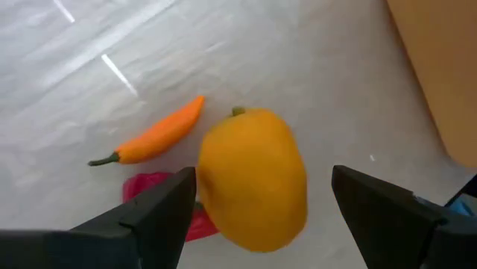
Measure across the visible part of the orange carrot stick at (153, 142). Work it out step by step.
Real span ~ 1.5 cm
Edge pixels: (146, 130), (160, 154)
Apparent span = sqrt((160 - 146)**2 + (154 - 130)**2) = 28 px
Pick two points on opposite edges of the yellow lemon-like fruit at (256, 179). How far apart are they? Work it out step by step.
Real span ~ 4.7 cm
Edge pixels: (197, 179), (306, 179)
Apparent span = 306 - 197 = 109 px
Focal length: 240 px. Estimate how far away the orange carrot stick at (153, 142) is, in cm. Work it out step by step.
Depth = focal length * real span / apparent span = 240 * 1.5 / 28 = 12.9 cm
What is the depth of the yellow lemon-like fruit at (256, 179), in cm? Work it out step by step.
Depth = focal length * real span / apparent span = 240 * 4.7 / 109 = 10.3 cm
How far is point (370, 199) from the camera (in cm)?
8.0
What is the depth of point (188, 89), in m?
0.137
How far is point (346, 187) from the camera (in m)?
0.094
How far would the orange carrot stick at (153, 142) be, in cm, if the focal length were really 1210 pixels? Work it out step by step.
Depth = focal length * real span / apparent span = 1210 * 1.5 / 28 = 64.8 cm
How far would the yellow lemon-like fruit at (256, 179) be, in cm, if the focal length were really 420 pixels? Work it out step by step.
Depth = focal length * real span / apparent span = 420 * 4.7 / 109 = 18.1 cm
